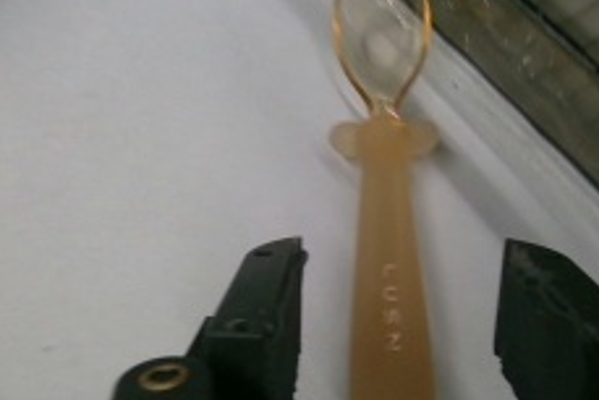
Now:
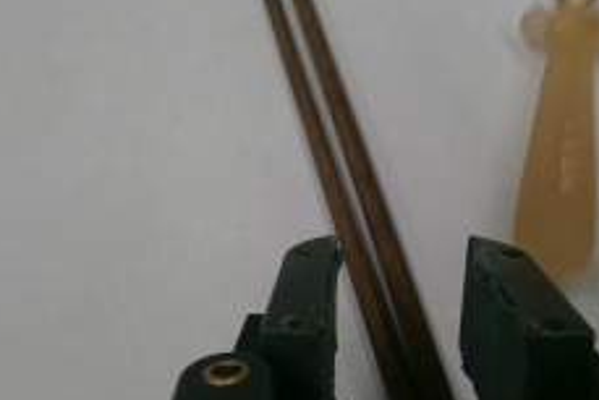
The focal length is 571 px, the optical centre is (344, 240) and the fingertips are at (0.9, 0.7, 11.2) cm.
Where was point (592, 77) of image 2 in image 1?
[409, 184]
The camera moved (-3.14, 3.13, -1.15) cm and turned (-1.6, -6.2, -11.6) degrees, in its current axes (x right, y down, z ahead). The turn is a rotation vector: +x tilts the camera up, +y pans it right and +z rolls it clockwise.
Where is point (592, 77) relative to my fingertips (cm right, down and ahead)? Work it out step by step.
In image 1: (409, 184)
Lens distortion: small
Corrected for the turn = (409, 184) rotated by (1.6, 6.2, 11.6) degrees = (484, 188)
Shift in y = 188 − 77 = 111 px
Pixels from centre = 188 − 240 = -52 px
Depth = (focal length × move down − pixels from centre × move ahead) / shift = (571 × 3.13 − (-52) × (-1.15)) / 111 = (1787.23 − 59.8) / 111 = 1727.43 / 111 = 15.6 cm
Right of the camera = (x − centre x) × depth / focal length = (592 − 344) × 15.6 / 571 = 6.8 cm
Down from the camera = (y − centre y) × depth / focal length = (77 − 240) × 15.6 / 571 = -4.5 cm
Offset = (right, down, depth) − fingertips = (6.8, -4.5, 15.6) − (0.9, 0.7, 11.2) = (5.9, -5.2, 4.4) cm
Would closing now pinch that exact spot? no
